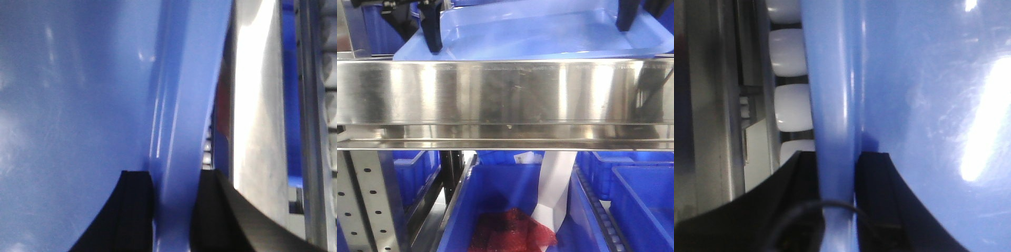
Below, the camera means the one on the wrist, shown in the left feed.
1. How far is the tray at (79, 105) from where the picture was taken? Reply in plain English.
Depth: 17.4 centimetres.
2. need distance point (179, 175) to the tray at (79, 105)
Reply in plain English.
Straight line: 10.5 centimetres.
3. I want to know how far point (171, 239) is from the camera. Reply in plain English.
Roughly 9.7 centimetres.
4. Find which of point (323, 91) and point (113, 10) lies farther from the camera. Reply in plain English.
Point (323, 91) is further.
